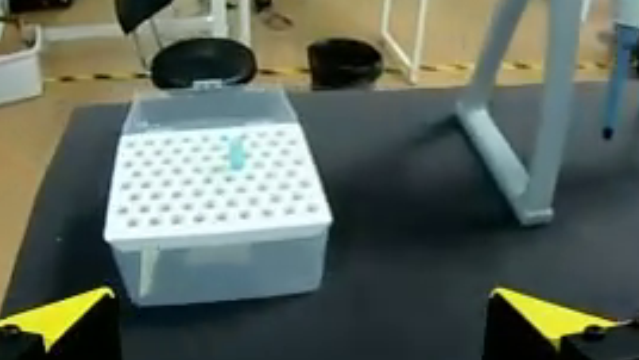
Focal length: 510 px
Looking at the picture, what's the actual width of the tip box, in millimeters? A rough figure will do. Use a full sentence. Answer: The width of the tip box is 130 mm.
Tell me the distance between the camera and the tip box. Report lengths in millimeters. A rough figure will do. Use a full sentence. Answer: The scene depth at the tip box is 284 mm.
